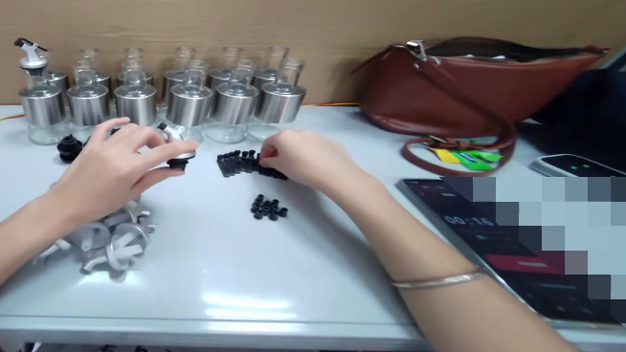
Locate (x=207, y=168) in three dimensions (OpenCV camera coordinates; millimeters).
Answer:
(-113, -2, 384)

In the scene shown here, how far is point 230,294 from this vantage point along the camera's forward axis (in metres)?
0.286

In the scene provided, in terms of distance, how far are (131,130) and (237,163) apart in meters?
0.196

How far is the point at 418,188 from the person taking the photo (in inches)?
18.22

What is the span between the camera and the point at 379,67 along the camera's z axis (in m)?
0.513

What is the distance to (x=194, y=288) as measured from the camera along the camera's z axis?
0.277 meters

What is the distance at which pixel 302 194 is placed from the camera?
40.2cm

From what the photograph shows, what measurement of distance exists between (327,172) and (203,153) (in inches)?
6.44

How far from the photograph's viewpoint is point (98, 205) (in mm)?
203

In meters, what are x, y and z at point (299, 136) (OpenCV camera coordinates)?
(-0.008, -0.052, 0.358)

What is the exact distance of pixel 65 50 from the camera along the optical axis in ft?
1.024

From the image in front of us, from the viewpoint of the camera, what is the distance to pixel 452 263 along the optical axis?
315 millimetres

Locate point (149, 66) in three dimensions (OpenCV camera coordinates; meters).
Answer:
(-0.213, -0.208, 0.398)

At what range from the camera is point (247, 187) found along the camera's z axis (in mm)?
385
